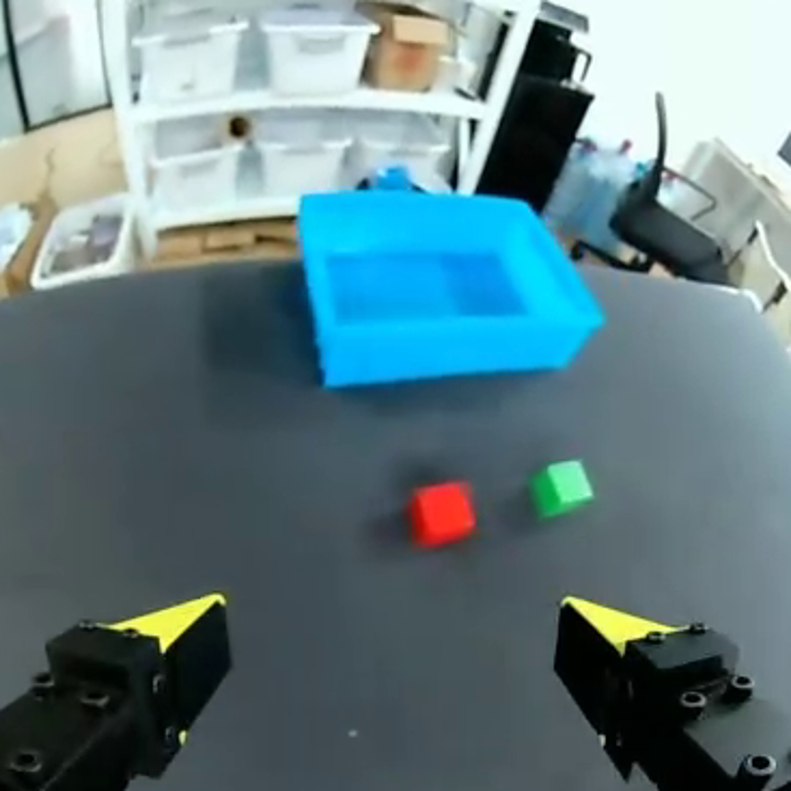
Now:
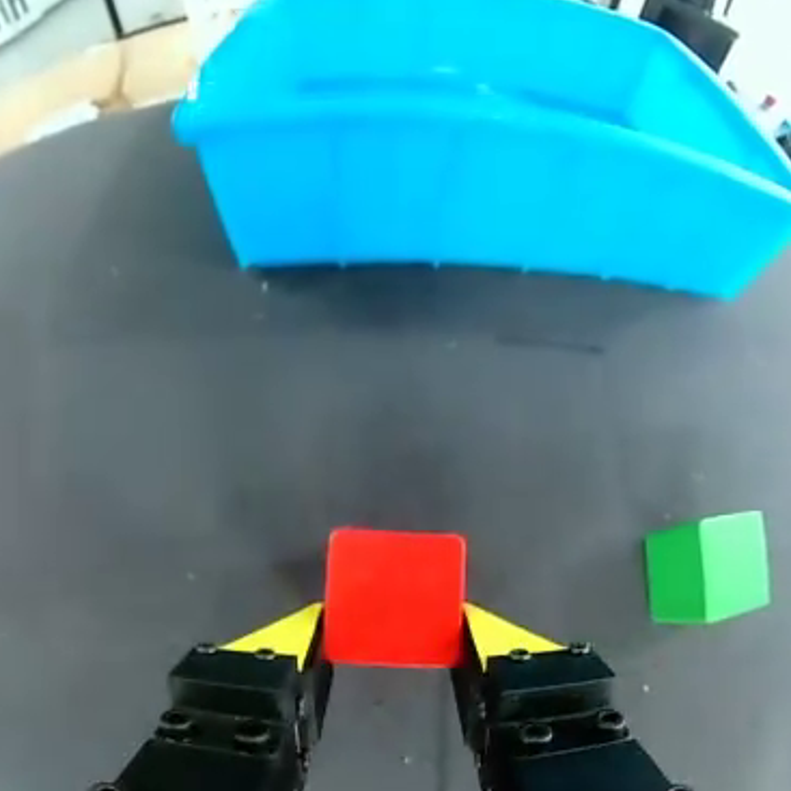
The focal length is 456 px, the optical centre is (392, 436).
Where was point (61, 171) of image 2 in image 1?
[154, 315]
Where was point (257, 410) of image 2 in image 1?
[357, 455]
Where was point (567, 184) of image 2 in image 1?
[475, 342]
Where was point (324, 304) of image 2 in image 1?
[371, 405]
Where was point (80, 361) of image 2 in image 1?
[247, 441]
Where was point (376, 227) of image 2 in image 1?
[393, 368]
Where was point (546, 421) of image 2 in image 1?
[476, 443]
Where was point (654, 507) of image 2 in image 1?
[531, 471]
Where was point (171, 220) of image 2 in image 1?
[270, 361]
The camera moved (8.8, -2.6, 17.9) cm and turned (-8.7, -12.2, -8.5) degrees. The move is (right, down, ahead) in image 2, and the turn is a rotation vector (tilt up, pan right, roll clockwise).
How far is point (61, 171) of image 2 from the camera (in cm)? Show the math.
In image 1: (154, 315)
Lens distortion: too large to triangulate
Depth by eye ≈ 18.2 cm
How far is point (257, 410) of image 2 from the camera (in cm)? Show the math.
In image 1: (357, 455)
Lens distortion: small
With the camera's turn undone = (357, 455) rotated by (8.7, 12.2, 8.5) degrees = (457, 387)
Parallax in x = 457 - 257 = 200 px
Pixels from centre = 457 - 392 = 65 px
Depth = (focal length · move right - pixels from centre · move ahead) / parallax = (456 · 8.8 - 65 · 17.9) / 200 = (4012.8 - 1163.5) / 200 = 2849.3 / 200 = 14.2 cm
